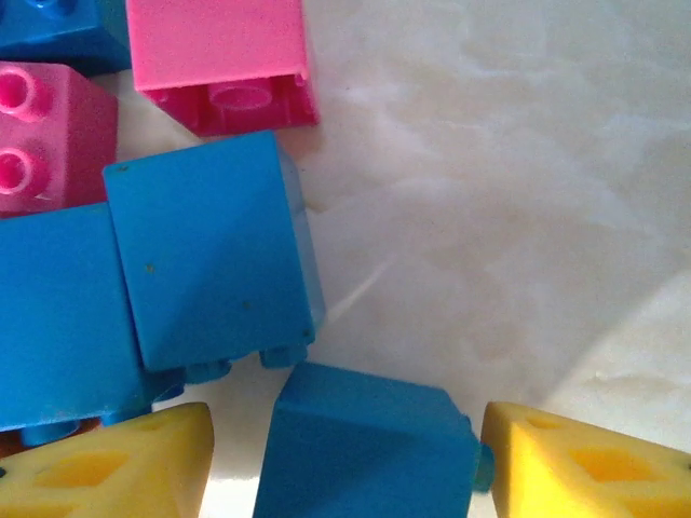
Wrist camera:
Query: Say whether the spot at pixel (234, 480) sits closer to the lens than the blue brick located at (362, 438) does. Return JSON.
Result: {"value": false}
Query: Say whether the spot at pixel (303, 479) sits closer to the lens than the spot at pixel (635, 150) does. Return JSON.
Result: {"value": true}
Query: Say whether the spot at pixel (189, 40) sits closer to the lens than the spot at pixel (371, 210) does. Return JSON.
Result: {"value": true}
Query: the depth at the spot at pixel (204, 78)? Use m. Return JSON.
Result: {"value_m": 0.075}
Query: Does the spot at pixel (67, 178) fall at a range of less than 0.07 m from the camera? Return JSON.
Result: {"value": false}
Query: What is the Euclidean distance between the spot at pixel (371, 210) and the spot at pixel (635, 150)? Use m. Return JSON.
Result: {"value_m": 0.068}
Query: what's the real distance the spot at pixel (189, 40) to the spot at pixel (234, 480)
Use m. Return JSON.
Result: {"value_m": 0.102}
